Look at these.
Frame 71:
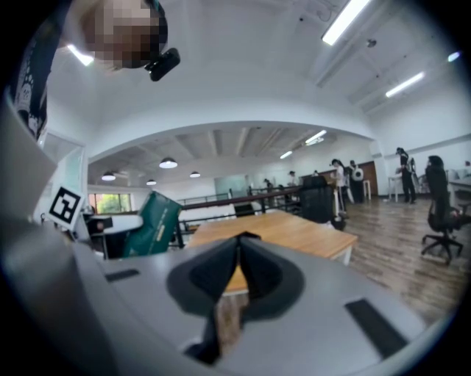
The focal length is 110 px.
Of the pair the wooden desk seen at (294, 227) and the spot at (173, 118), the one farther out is the spot at (173, 118).
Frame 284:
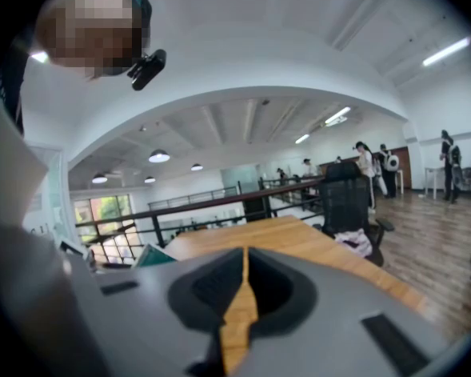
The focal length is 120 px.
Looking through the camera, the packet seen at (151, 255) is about 0.22m away.
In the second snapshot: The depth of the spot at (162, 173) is 6.81m.
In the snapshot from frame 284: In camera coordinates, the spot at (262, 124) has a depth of 4.90m.
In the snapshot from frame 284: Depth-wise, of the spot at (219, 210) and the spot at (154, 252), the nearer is the spot at (154, 252).
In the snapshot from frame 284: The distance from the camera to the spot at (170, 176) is 6.85m.
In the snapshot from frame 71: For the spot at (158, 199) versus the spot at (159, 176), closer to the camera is the spot at (158, 199).
